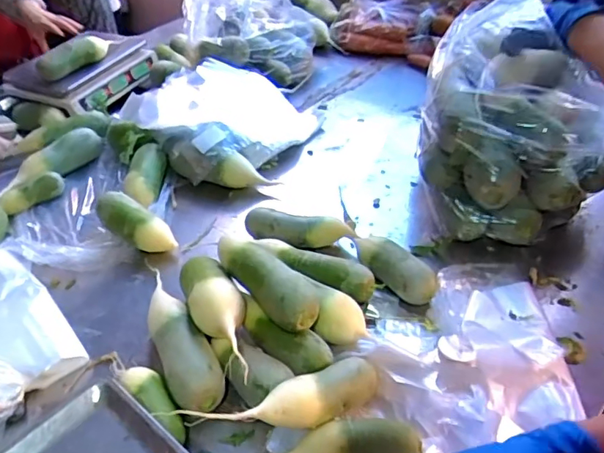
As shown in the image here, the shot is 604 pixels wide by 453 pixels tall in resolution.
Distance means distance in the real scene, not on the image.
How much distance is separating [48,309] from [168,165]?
0.40m

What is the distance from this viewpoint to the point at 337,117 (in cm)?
124.9

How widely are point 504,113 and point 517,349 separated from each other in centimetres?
34.5

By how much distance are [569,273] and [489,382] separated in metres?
0.32

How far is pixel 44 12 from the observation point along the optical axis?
4.299 ft

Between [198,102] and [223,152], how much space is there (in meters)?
0.18

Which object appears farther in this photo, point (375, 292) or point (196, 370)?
point (375, 292)

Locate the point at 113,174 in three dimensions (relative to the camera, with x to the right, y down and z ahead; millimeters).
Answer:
(-414, -112, 1115)

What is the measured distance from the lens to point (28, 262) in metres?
0.87

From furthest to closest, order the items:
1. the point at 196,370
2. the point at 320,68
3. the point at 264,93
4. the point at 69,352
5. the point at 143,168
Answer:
the point at 320,68 > the point at 264,93 > the point at 143,168 > the point at 69,352 > the point at 196,370

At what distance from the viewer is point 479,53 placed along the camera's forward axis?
0.86 meters

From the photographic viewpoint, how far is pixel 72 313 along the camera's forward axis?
81.1cm

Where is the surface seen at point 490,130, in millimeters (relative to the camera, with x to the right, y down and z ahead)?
(275, -140, 788)

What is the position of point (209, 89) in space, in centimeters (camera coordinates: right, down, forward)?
(-21.5, -31.3, 119.9)

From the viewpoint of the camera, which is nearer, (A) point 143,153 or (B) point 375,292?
(B) point 375,292

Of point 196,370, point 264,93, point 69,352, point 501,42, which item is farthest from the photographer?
point 264,93

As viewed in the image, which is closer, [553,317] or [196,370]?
[196,370]

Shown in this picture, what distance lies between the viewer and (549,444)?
39.6cm

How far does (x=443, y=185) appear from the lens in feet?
2.81

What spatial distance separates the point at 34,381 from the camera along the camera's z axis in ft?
2.25

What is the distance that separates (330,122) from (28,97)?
0.77 meters

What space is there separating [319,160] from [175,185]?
0.31m

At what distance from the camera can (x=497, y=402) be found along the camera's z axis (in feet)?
2.05
